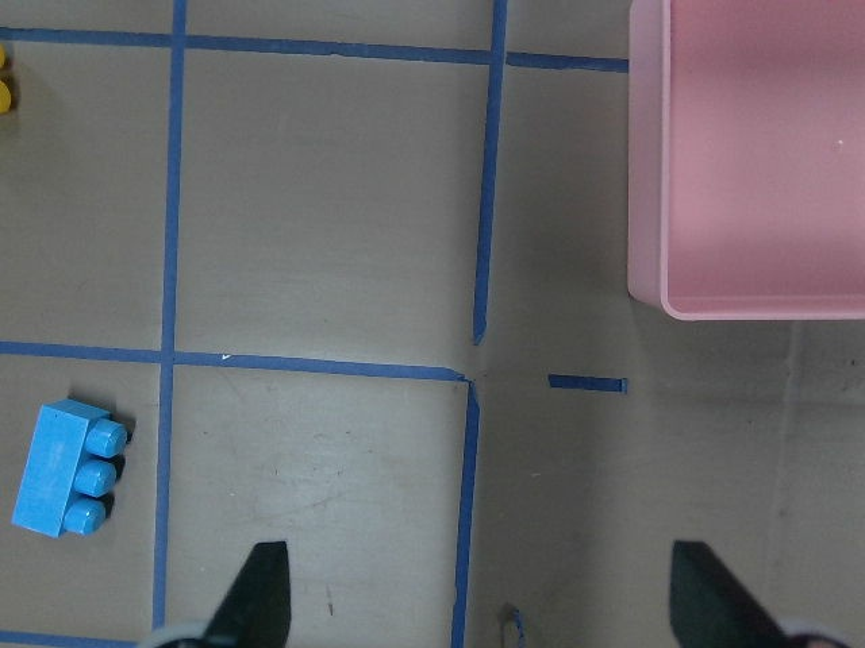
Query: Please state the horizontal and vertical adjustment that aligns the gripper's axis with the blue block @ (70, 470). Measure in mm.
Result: left 285, down 83
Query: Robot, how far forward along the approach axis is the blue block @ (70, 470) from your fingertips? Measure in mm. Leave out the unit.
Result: 293
